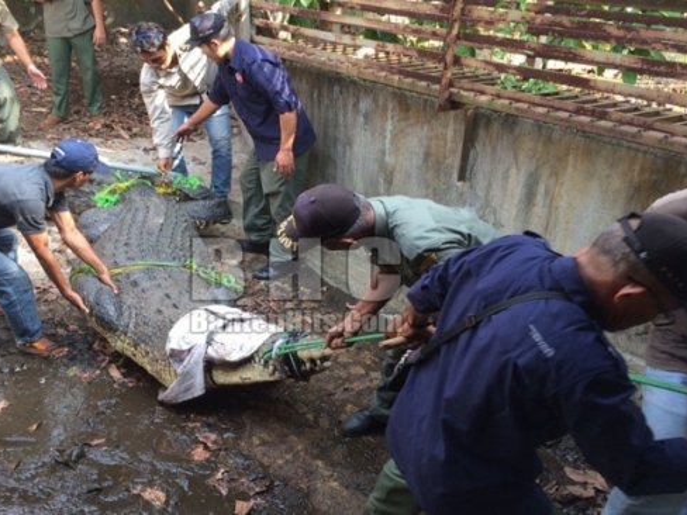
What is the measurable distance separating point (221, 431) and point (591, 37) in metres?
3.15

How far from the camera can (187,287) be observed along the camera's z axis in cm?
452

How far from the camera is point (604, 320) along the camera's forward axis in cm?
177

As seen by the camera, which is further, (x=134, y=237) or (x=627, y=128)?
(x=134, y=237)

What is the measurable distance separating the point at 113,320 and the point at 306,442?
1.48 meters

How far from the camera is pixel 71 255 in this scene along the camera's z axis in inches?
230

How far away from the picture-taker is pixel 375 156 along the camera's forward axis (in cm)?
530

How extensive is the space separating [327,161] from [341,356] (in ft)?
6.22

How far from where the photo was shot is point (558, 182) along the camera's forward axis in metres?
4.08

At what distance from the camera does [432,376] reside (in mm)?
2070

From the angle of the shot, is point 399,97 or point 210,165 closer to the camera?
point 399,97

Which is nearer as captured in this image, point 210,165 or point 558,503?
point 558,503

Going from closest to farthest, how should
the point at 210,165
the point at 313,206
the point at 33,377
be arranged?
the point at 313,206
the point at 33,377
the point at 210,165

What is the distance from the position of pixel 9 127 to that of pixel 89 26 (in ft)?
6.43

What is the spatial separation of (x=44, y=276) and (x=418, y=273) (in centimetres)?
370

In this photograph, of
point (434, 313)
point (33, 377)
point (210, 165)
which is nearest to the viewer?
point (434, 313)

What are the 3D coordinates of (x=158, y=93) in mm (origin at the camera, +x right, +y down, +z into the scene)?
(-1840, -1629, 6403)

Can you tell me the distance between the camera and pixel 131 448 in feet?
12.2

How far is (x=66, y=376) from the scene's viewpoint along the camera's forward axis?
430 cm

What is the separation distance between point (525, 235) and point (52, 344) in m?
3.68

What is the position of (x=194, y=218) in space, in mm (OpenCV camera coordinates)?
(-1392, -362, 6050)

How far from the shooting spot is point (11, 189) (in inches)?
155

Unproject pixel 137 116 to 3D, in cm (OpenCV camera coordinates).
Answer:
(-297, -203, 925)
